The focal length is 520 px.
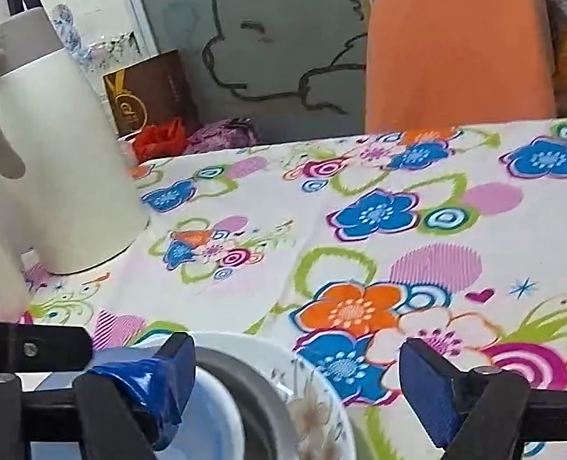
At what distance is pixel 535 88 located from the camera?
0.801 metres

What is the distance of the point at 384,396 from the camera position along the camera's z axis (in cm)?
25.6

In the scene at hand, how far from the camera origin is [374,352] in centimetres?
28.8

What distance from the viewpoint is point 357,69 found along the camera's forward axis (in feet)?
5.101

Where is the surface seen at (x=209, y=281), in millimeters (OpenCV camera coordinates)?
(-58, 40, 409)

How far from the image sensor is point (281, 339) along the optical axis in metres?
0.323

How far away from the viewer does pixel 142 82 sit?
1679 mm

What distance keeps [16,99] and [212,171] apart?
0.270m

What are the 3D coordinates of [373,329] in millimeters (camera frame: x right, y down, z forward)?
(53, 59, 305)

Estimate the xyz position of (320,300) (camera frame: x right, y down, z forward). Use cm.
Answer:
(2.5, 4.7, 34.7)

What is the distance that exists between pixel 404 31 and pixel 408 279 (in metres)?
0.732

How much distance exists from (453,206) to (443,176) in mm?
55

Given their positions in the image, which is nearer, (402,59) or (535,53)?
(535,53)

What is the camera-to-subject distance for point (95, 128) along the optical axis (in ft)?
1.557

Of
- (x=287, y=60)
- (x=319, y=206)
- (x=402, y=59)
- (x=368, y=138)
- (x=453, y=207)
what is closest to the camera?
(x=453, y=207)

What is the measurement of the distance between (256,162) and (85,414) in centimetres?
55.2

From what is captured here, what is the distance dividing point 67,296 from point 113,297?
0.199ft

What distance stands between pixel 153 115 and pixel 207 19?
1.232 feet

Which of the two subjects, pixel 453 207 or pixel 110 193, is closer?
pixel 453 207

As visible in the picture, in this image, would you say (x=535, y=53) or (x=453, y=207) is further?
(x=535, y=53)

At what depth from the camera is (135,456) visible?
66 mm

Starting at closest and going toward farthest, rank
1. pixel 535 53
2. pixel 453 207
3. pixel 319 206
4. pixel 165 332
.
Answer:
pixel 165 332 → pixel 453 207 → pixel 319 206 → pixel 535 53

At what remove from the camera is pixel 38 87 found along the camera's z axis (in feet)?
1.392
